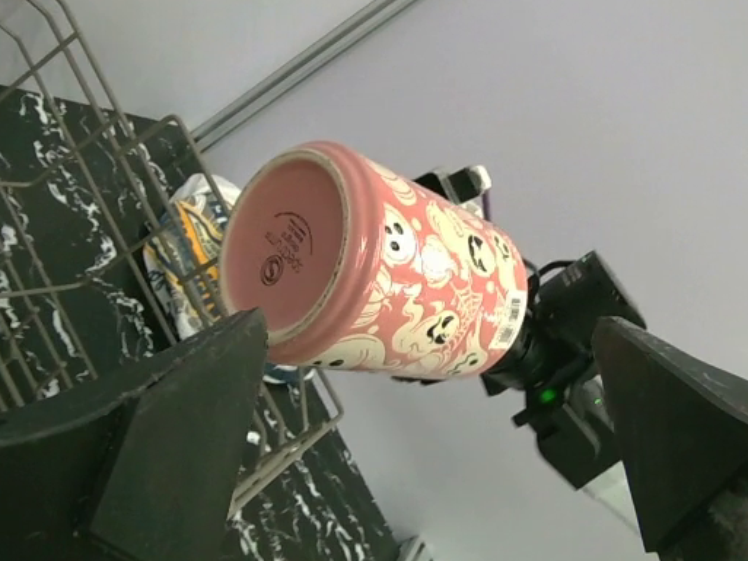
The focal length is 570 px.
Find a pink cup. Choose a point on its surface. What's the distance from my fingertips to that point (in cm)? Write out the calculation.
Where the fingertips would meet: at (433, 331), depth ≈ 14.9 cm
Pink cup: at (372, 274), depth ≈ 18.5 cm
Forward = object depth - fingertip depth = 18.5 - 14.9 = 3.6 cm
Right of the fingertips ≈ -2.0 cm
Down from the fingertips ≈ -1.4 cm
Total distance = √(forward² + right² + down²) = √(3.6² + (-2.0)² + (-1.4)²) = 4.3 cm
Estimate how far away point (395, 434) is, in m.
0.902
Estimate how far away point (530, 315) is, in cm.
40.6
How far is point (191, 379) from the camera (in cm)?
10.4
